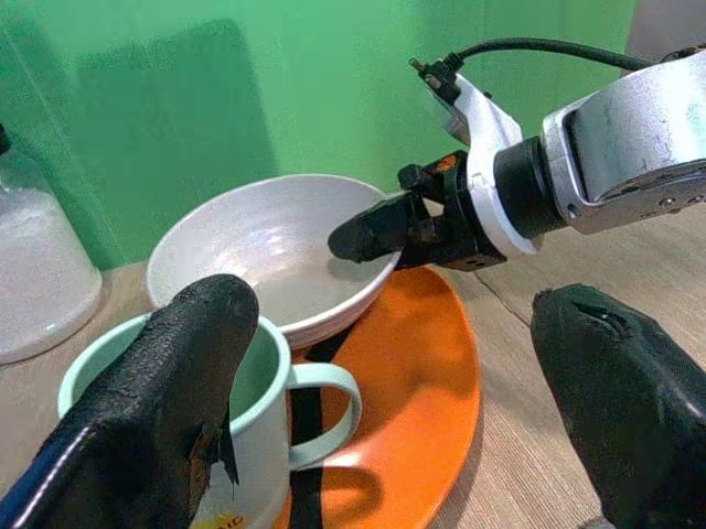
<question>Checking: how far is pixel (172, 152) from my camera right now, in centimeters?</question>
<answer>36.7</answer>
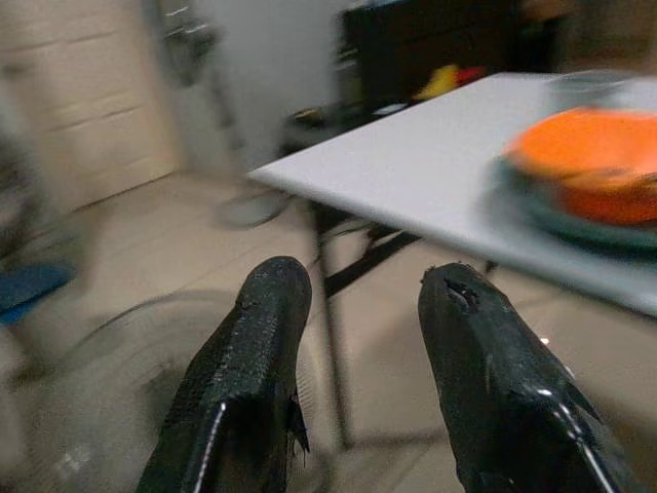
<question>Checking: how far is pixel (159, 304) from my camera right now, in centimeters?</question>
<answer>66.1</answer>
